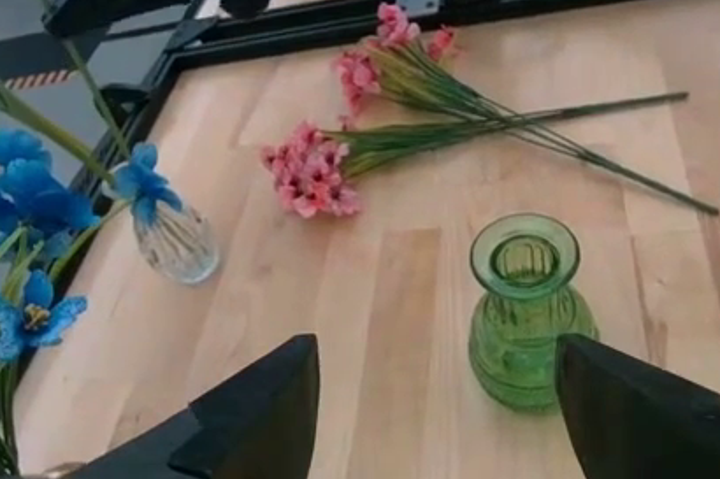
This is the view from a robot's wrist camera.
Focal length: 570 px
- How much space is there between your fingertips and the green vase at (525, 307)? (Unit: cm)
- About 18.1 cm
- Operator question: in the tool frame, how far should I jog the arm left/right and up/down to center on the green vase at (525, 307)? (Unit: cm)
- Right: 5.8 cm, then down: 5.8 cm
